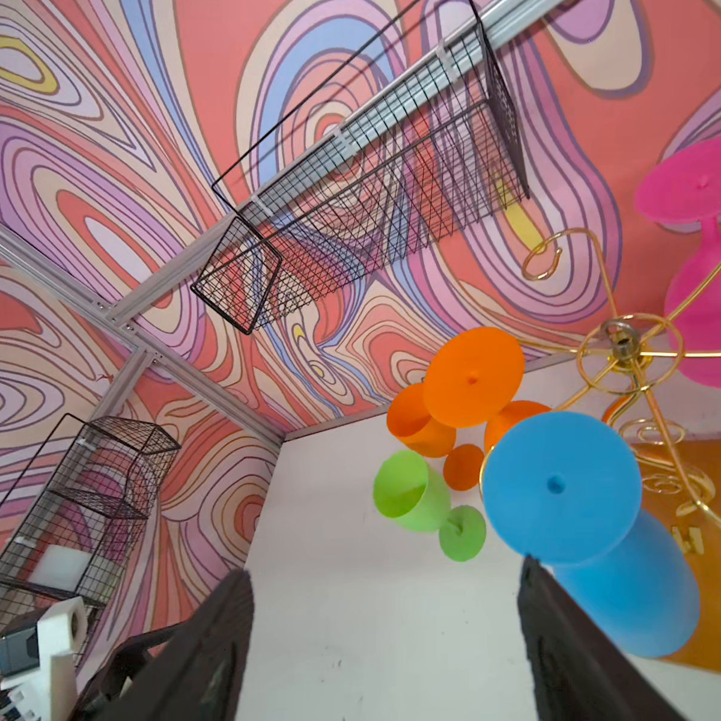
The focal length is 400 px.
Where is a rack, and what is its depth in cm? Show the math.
Pixel: (420, 166)
Edges: (324, 137), (421, 249)
Apparent size = √((421 − 324)² + (249 − 137)²) = 148 px
True size ≈ 20.6 cm
Depth = focal length × true size / apparent size = 400 × 20.6 / 148 = 55.7 cm
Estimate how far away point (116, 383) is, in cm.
78.8
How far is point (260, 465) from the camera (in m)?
1.019
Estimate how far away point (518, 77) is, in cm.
43.7
